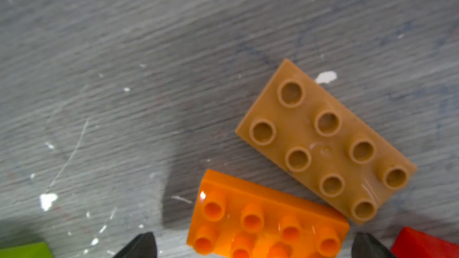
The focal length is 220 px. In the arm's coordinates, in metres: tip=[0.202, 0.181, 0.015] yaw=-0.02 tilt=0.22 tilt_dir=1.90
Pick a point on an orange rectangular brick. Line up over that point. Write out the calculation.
Orange rectangular brick: pixel (277, 232)
Spot straight below the gripper: (262, 243)
Error right in the picture ≈ 0.006 m
Error up in the picture ≈ 0.009 m
Picture right, in the arm's axes = (cos(yaw), sin(yaw)) = (cos(-0.02), sin(-0.02)) = (1.000, -0.020)
Picture up, in the arm's axes = (-sin(yaw), cos(yaw)) = (0.020, 1.000)
Move = error right × picture right + error up × picture up = 0.006 × (1.000, -0.020) + 0.009 × (0.020, 1.000) = (0.006, 0.009) m
Goal = tip + move = (0.202, 0.181) + (0.006, 0.009) = (0.208, 0.190) m
Length of the move = √(0.006² + 0.009²) = 0.011 m
Lined up before moving (within 0.02 m)? 0.011 < 0.02, so yes
